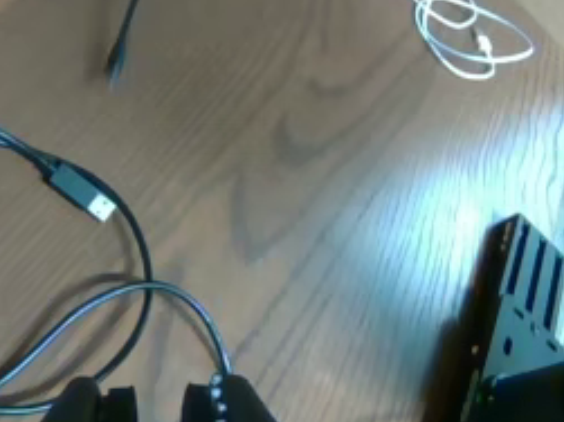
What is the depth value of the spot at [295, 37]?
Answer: 59.8 centimeters.
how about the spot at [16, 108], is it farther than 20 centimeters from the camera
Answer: yep
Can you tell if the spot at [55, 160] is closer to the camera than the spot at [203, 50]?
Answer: yep
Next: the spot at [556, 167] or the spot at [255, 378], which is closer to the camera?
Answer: The spot at [255, 378] is closer to the camera.
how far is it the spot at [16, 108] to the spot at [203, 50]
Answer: roughly 16.4 centimeters
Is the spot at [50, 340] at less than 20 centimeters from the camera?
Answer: nope
